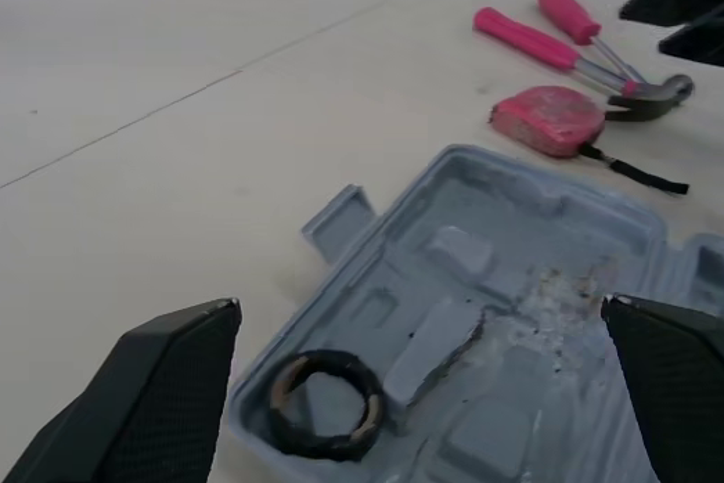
<question>Looking at the tape roll, how wide is it?
Options: 8cm | 4cm</question>
<answer>4cm</answer>
<question>Quick one: depth of the tape roll?
Options: 32cm | 19cm</question>
<answer>19cm</answer>
